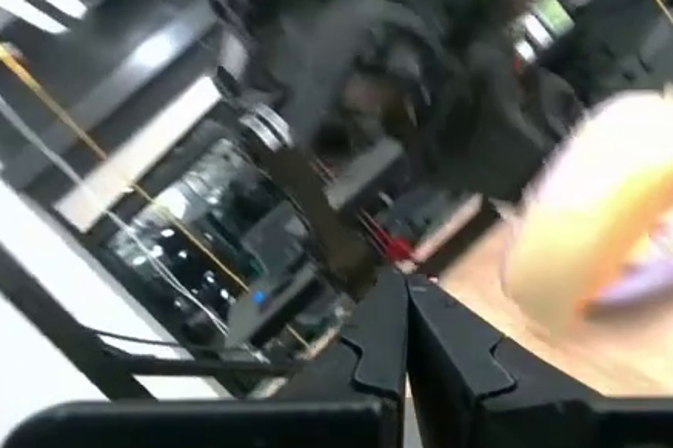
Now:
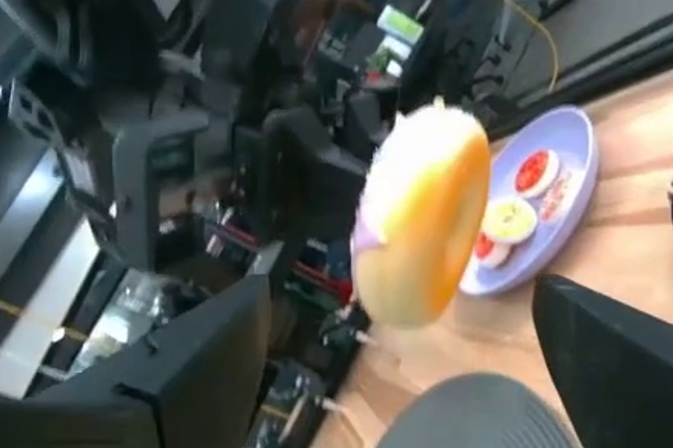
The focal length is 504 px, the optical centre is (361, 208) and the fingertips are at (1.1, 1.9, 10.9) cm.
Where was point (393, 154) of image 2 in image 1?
[603, 132]
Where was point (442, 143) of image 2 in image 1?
out of view
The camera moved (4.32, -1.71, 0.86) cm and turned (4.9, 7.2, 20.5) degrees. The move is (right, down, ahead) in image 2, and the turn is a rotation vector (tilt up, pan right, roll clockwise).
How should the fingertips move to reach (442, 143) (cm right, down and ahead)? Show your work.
In image 1: out of view, so can't triangulate
Depth ≈ 16.3 cm
Right of the camera = (x - centre x) · depth / focal length = (442 - 361) · 16.3 / 504 = 2.6 cm
Down from the camera = (y - centre y) · depth / focal length = (143 - 208) · 16.3 / 504 = -2.1 cm
Offset = (right, down, depth) - fingertips = (2.6, -2.1, 16.3) - (1.1, 1.9, 10.9) = (1.5, -4.0, 5.4) cm
Between the fingers? no
